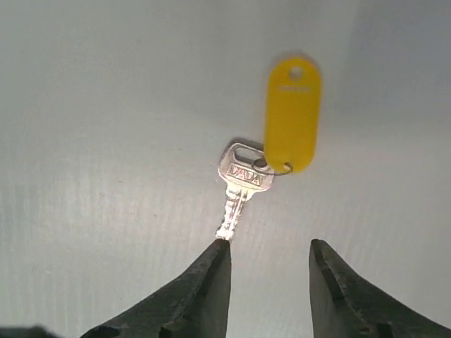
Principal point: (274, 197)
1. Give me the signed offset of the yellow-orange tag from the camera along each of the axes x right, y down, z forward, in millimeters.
[8, -36, 182]
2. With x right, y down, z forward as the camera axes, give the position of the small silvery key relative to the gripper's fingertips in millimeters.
[-12, -33, 42]
